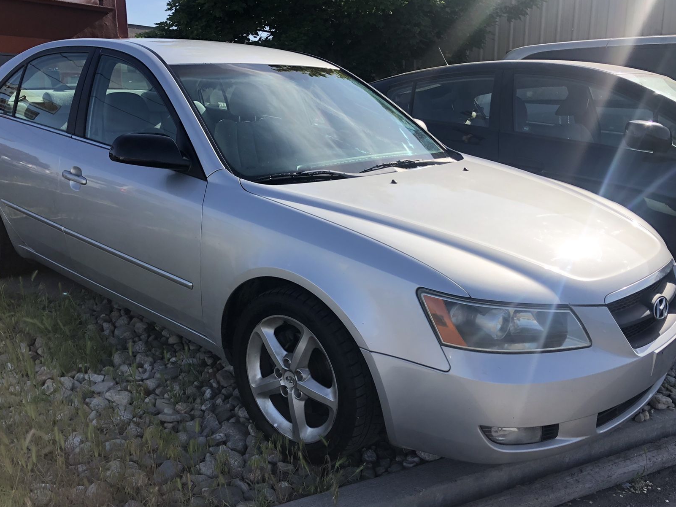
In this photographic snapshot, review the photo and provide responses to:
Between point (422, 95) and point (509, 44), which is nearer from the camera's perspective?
point (422, 95)

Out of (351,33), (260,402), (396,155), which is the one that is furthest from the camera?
(351,33)

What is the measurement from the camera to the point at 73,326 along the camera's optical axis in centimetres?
397

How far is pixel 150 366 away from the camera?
12.0 feet

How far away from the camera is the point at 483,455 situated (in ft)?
7.66

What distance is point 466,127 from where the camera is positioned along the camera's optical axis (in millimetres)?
5359

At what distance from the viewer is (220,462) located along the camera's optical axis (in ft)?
8.82

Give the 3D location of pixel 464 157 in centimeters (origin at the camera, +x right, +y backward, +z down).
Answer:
(72, -390, -54)

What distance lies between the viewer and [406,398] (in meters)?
2.34

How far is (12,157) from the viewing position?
4.10m

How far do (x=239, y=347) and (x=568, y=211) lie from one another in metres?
1.56

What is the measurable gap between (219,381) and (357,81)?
2.00 metres

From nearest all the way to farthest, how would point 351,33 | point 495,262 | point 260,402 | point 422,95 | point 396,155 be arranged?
point 495,262 → point 260,402 → point 396,155 → point 422,95 → point 351,33

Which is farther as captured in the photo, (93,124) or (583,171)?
(583,171)

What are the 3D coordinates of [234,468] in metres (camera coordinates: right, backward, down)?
(-0.42, -2.75, 0.88)

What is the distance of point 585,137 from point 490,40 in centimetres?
861

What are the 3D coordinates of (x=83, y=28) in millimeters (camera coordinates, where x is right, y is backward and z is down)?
(-4927, -13170, -4367)

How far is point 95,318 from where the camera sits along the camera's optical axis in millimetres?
4259

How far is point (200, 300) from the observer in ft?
9.86

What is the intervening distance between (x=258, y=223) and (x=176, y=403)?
1121 millimetres

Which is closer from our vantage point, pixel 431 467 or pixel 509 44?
pixel 431 467

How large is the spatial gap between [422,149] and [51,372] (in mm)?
2299

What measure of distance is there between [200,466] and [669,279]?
7.07 ft
